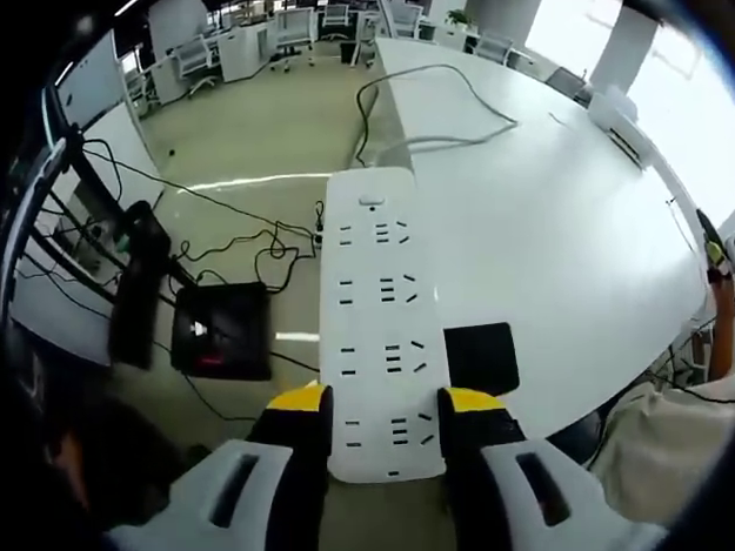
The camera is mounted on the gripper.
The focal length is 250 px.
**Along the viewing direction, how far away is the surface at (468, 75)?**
That's 17.3 inches.

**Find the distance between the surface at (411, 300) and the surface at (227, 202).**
~52.3 inches

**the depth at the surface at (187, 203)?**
44.5 inches or so.

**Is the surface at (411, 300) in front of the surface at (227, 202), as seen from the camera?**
Yes

